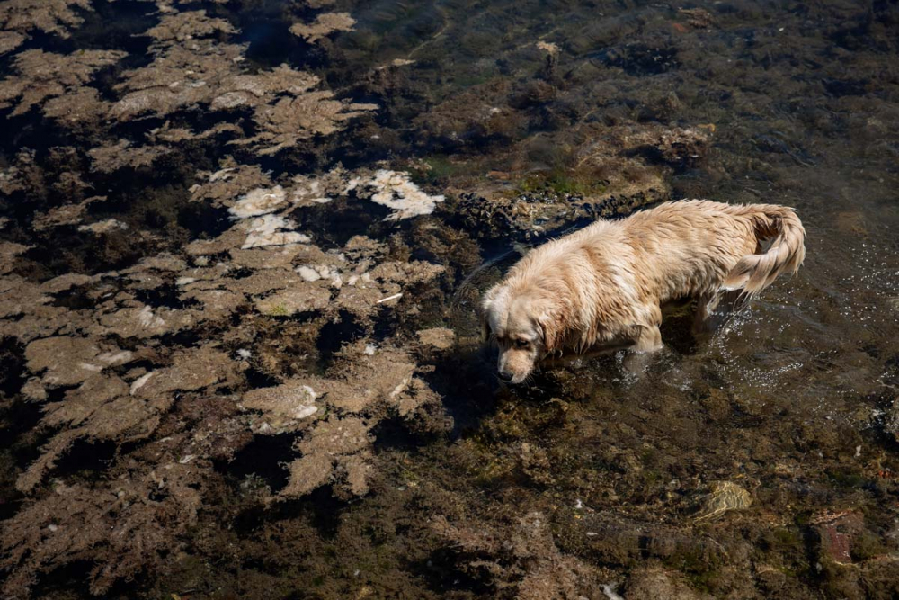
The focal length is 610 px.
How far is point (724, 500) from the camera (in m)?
3.824
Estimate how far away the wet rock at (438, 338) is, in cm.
529.7
